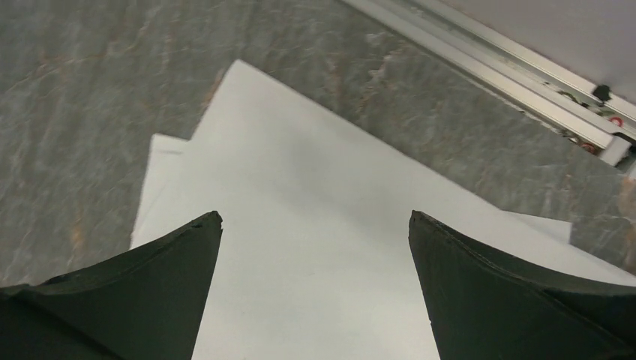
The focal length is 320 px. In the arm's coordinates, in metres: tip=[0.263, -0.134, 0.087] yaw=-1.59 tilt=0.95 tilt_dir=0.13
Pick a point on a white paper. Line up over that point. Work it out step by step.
White paper: pixel (314, 191)
Where the gripper would land: (337, 211)
Offset right in the image: about -0.016 m
Offset up in the image: about 0.014 m
Image right, in the arm's axes = (cos(yaw), sin(yaw)) = (cos(-1.59), sin(-1.59)) = (-0.019, -1.000)
Image up, in the arm's axes = (-sin(yaw), cos(yaw)) = (1.000, -0.019)
Move = offset right * image right + offset up * image up = -0.016 * (-0.019, -1.000) + 0.014 * (1.000, -0.019) = (0.014, 0.016) m
New position = tip + move = (0.263, -0.134) + (0.014, 0.016) = (0.277, -0.118) m
Length of the move = sqrt(0.014^2 + 0.016^2) = 0.021 m
Lined up before the move (within 0.02 m)? 0.021 >= 0.02, so no
